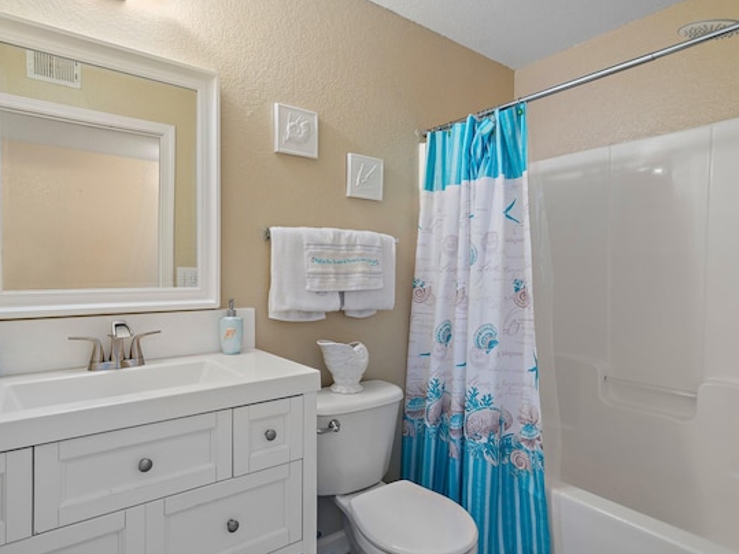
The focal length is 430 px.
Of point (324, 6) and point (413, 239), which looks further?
point (413, 239)

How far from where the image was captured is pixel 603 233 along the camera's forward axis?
200 centimetres

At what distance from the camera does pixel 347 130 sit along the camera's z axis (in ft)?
6.02

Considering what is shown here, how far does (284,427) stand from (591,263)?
1.59 metres

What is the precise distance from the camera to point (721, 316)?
169 cm

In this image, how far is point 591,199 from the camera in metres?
2.04

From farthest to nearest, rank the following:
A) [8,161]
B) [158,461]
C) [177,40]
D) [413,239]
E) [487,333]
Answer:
[413,239] → [487,333] → [177,40] → [8,161] → [158,461]

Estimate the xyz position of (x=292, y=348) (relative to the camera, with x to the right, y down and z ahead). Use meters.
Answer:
(-0.30, 0.28, 1.69)

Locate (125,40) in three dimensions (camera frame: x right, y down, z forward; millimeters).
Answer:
(-752, -729, 1310)

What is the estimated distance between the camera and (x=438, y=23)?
2.06m

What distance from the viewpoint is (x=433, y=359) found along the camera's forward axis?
6.15 ft

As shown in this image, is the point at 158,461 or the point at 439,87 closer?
the point at 158,461

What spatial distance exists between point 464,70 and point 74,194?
6.20ft

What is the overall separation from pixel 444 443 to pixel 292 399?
37.8 inches

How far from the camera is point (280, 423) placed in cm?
116

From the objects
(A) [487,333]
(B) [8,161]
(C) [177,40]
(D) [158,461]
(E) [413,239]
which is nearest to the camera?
(D) [158,461]

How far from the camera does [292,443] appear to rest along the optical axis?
1182mm

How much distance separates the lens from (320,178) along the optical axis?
69.0 inches

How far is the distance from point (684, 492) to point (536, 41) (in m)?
2.13

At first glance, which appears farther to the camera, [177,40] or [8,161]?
[177,40]

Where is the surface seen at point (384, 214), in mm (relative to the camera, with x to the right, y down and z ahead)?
(68, -286, 1984)

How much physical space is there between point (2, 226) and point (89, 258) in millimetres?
219

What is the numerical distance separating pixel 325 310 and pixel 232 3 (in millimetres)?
1147
